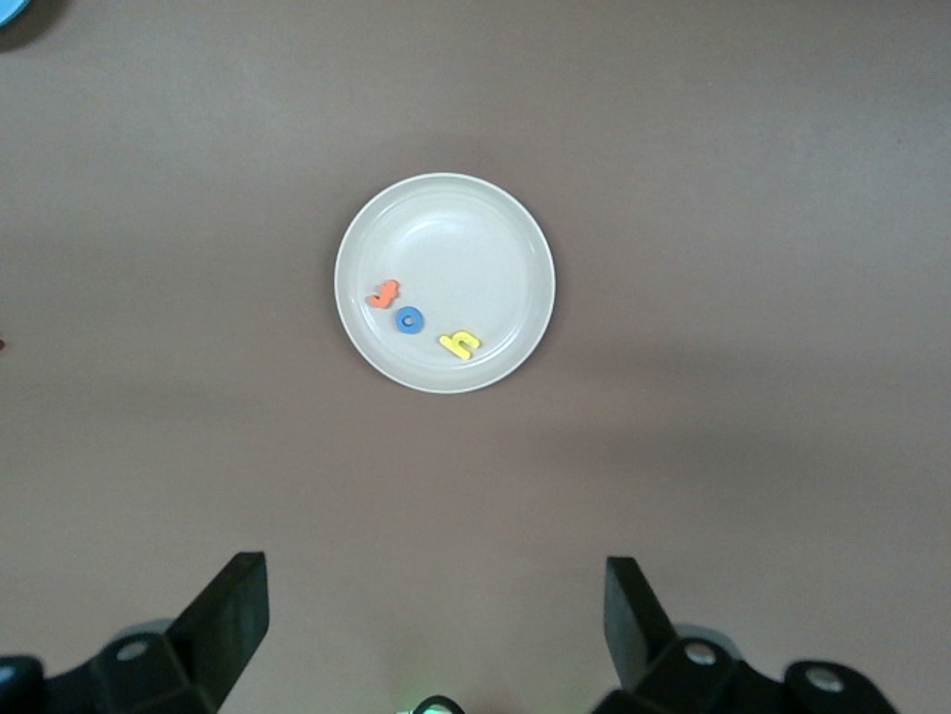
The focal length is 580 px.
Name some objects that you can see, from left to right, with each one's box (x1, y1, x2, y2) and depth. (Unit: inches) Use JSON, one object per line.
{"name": "white plate", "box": [334, 174, 556, 393], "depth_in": 21.2}
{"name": "orange letter", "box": [367, 280, 400, 309], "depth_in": 21.0}
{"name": "blue round object", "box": [395, 306, 425, 335], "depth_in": 21.4}
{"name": "yellow letter", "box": [440, 330, 481, 360], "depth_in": 21.6}

